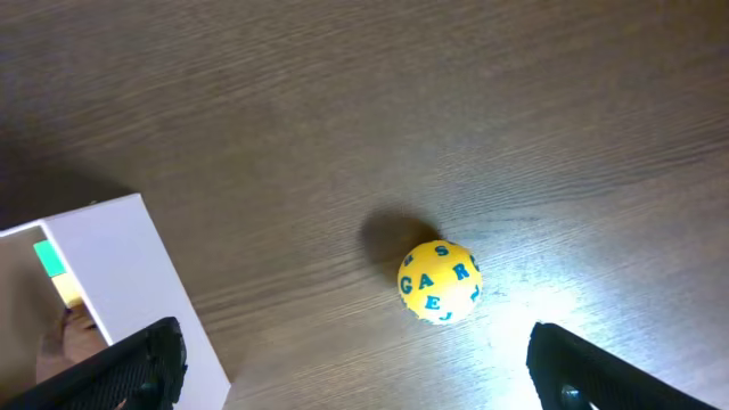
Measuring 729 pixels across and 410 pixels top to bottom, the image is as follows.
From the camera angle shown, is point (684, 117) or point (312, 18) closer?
point (312, 18)

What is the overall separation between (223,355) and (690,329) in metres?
0.454

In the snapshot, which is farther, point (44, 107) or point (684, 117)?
point (684, 117)

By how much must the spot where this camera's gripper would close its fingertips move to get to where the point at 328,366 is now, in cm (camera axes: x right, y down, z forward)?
(-2.9, 11.2, 23.8)

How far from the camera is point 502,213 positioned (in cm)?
32.7

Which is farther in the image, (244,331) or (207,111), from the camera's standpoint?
(244,331)

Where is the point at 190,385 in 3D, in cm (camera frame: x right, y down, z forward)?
(-12.6, 13.4, 27.0)

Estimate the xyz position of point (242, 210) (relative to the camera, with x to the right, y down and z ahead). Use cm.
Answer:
(-9.8, 0.5, 30.3)

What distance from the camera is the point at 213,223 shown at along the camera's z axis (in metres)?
0.303

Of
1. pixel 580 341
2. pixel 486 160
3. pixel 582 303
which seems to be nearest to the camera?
pixel 580 341

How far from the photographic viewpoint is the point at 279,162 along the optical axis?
0.300 metres

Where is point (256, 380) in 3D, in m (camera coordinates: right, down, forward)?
(-0.093, 0.158, 0.328)

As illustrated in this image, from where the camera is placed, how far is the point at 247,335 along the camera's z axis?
0.321 m

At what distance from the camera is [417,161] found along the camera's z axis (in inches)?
12.28

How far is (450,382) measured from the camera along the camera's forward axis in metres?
0.349

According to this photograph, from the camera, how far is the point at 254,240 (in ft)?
1.011

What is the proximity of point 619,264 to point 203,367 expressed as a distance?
1.254ft

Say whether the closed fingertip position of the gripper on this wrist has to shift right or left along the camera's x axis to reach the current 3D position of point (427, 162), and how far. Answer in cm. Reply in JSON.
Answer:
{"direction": "right", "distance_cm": 5.6}

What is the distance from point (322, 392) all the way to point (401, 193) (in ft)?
0.642

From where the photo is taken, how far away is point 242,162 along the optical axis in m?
0.297

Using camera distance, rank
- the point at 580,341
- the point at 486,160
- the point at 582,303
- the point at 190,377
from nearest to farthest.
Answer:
the point at 580,341 < the point at 190,377 < the point at 486,160 < the point at 582,303

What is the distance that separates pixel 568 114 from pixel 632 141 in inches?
2.68

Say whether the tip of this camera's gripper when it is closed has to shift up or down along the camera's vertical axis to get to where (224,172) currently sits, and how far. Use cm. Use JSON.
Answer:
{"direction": "up", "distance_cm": 6.0}

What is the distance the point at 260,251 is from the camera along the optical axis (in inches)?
12.20

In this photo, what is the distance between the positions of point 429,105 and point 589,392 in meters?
0.262

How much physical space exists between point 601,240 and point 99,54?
1.478 ft

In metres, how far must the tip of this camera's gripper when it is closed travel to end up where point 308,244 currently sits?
0.223
